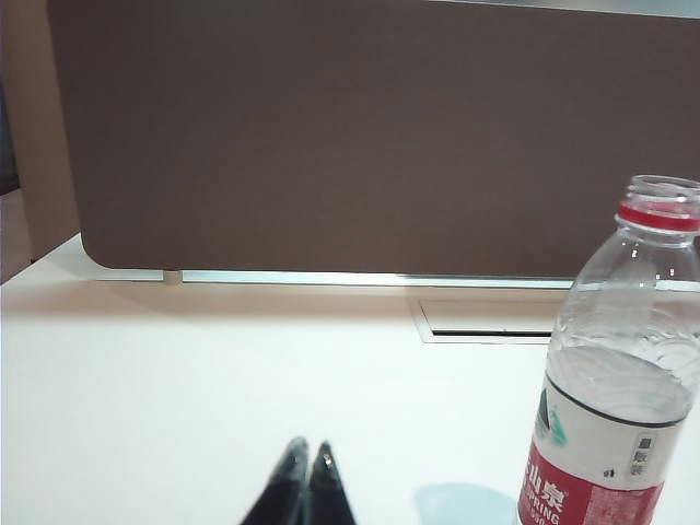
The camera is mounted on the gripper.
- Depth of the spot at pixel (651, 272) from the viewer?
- 20.6 centimeters.
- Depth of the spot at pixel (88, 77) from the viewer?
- 52.6 centimeters.
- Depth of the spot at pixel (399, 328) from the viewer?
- 55.4 centimeters.
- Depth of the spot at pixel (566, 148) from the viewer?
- 59.6 centimeters.
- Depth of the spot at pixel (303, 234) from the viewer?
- 61.9 centimeters.
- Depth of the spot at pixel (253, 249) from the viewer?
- 62.3 centimeters.
